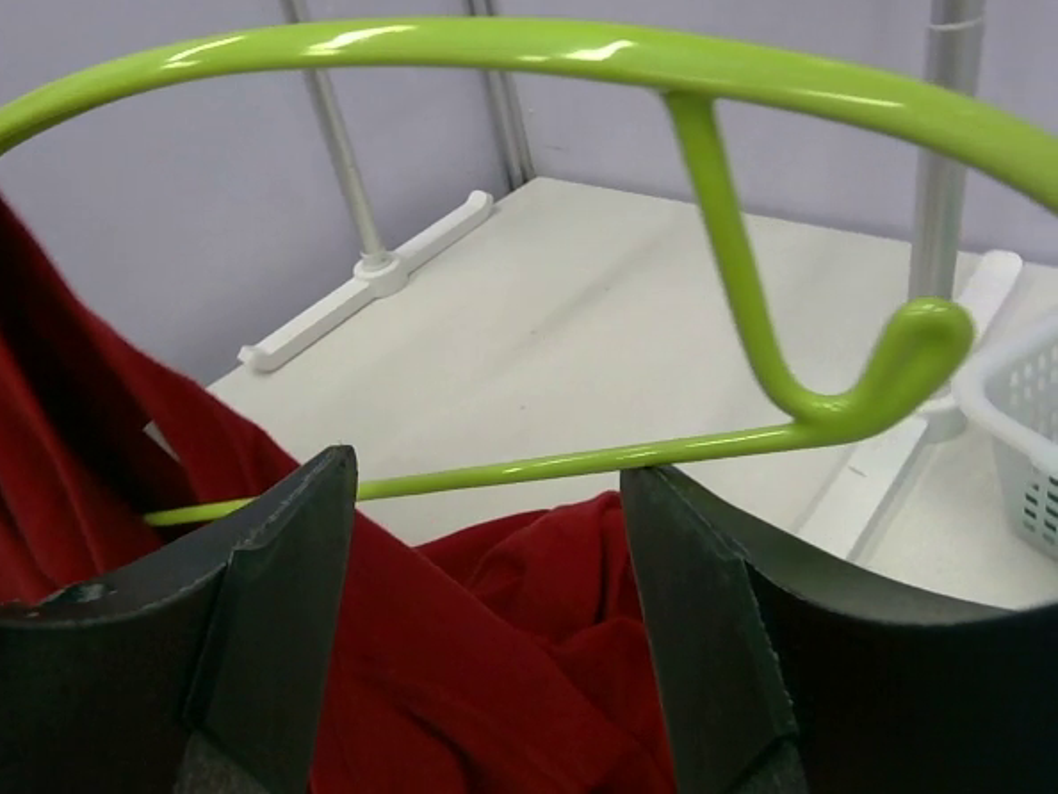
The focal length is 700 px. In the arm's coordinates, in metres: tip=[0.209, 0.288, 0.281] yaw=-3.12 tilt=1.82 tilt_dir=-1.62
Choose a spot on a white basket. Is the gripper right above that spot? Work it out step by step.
White basket: pixel (1005, 388)
Spot straight below the gripper: (486, 465)
Offset right in the picture ~ 0.236 m
Offset up in the picture ~ 0.181 m
Picture right, in the arm's axes = (cos(yaw), sin(yaw)) = (cos(-3.12), sin(-3.12)) = (-1.000, -0.022)
Picture up, in the arm's axes = (-sin(yaw), cos(yaw)) = (0.022, -1.000)
Move = offset right * picture right + offset up * picture up = 0.236 * (-1.000, -0.022) + 0.181 * (0.022, -1.000) = (-0.232, -0.186) m
Goal = tip + move = (0.209, 0.288) + (-0.232, -0.186) = (-0.023, 0.102) m
Distance to move = sqrt((-0.232)**2 + (-0.186)**2) = 0.297 m
Lined up (within 0.02 m)? 0.297 >= 0.02, so no
